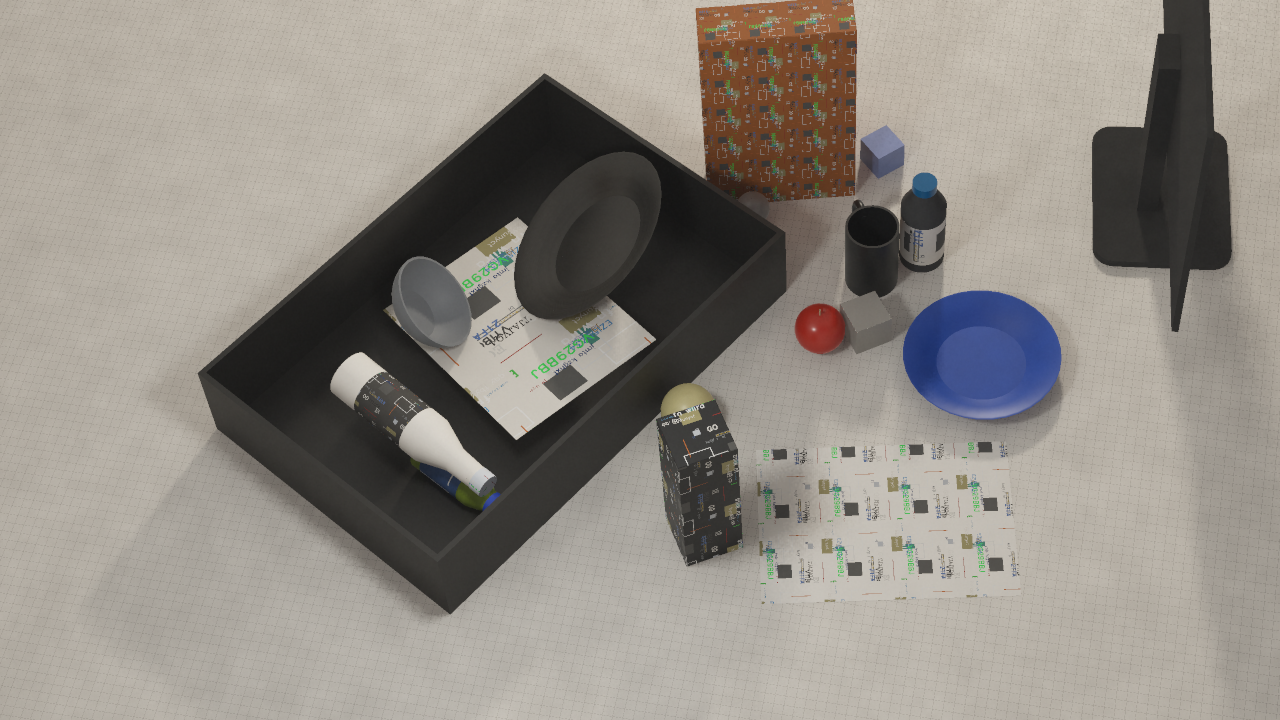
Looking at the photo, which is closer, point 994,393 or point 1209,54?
point 1209,54

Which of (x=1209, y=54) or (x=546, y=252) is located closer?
(x=1209, y=54)

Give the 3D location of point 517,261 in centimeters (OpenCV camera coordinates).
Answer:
(-15.2, -12.2, 326.4)

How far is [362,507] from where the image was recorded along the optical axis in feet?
9.84

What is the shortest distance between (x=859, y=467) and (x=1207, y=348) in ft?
1.49

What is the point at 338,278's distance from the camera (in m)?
3.21

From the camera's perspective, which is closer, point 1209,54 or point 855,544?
point 1209,54

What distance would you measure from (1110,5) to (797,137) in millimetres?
541

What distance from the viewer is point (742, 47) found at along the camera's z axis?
310.4 cm

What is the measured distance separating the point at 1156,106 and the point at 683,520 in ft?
2.50

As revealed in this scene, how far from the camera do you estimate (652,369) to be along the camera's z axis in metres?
3.09

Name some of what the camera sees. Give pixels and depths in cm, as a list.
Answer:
- plate (982,355): 319.1 cm

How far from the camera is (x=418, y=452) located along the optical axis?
3.06 meters

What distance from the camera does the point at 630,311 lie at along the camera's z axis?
10.701 ft

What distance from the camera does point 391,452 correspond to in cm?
316.4

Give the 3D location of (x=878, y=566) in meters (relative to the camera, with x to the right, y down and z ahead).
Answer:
(0.276, 0.239, 3.037)

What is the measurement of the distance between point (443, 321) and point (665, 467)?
16.09 inches

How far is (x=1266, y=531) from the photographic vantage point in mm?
3033
